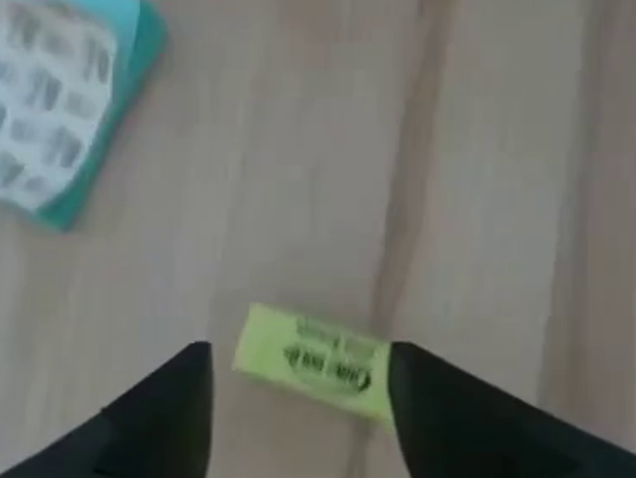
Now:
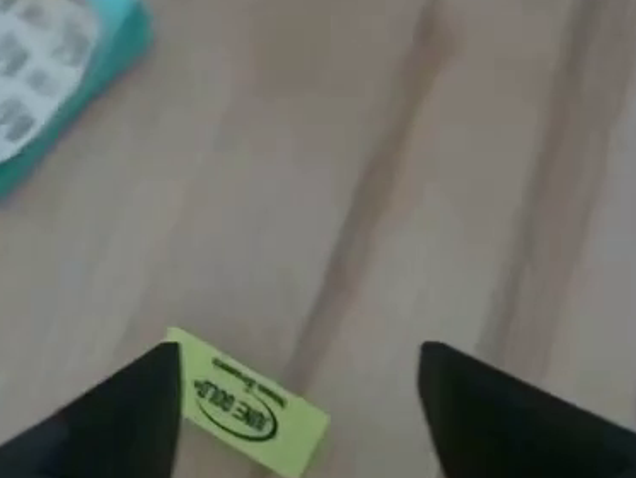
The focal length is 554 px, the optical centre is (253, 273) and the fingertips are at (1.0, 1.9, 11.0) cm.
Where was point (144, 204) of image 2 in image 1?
[198, 194]
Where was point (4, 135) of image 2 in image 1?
[59, 164]
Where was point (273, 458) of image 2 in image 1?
[372, 408]
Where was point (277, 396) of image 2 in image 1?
[364, 347]
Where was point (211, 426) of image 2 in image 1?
[308, 389]
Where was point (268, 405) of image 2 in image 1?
[357, 357]
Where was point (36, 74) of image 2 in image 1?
[71, 99]
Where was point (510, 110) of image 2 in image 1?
[547, 6]
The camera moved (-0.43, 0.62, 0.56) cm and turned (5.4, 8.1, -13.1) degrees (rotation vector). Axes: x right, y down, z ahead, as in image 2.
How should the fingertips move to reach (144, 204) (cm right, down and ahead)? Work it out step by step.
In image 1: (198, 194)
Lens distortion: small
Without the rotation = (198, 194) rotated by (-5.4, -8.1, 13.1) degrees = (133, 226)
Disparity in y = 226 - 204 = 22 px
Pixels from centre = 226 - 273 = -47 px
Depth = (focal length × move down - pixels from centre × move ahead) / disparity = (554 × 0.62 - (-47) × 0.56) / 22 = (343.48 - (-26.32)) / 22 = 369.8 / 22 = 16.8 cm
Right of the camera = (x - centre x) × depth / focal length = (144 - 253) × 16.8 / 554 = -3.3 cm
Down from the camera = (y - centre y) × depth / focal length = (204 - 273) × 16.8 / 554 = -2.1 cm
From the fingertips = (right, down, depth) - fingertips = (-3.3, -2.1, 16.8) - (1.0, 1.9, 11.0) = (-4.3, -4.0, 5.8) cm
Between the fingers? no
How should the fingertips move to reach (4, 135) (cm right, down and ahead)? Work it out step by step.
In image 1: (59, 164)
Lens distortion: small
Without the rotation = (59, 164) rotated by (-5.4, -8.1, 13.1) degrees = (-3, 161)
Disparity in y = 161 - 135 = 26 px
Pixels from centre = 161 - 273 = -112 px
Depth = (focal length × move down - pixels from centre × move ahead) / disparity = (554 × 0.62 - (-112) × 0.56) / 26 = (343.48 - (-62.72)) / 26 = 406.2 / 26 = 15.6 cm
Right of the camera = (x - centre x) × depth / focal length = (4 - 253) × 15.6 / 554 = -7.0 cm
Down from the camera = (y - centre y) × depth / focal length = (135 - 273) × 15.6 / 554 = -3.9 cm
From the fingertips = (right, down, depth) - fingertips = (-7.0, -3.9, 15.6) - (1.0, 1.9, 11.0) = (-8.0, -5.8, 4.6) cm
Between the fingers? no
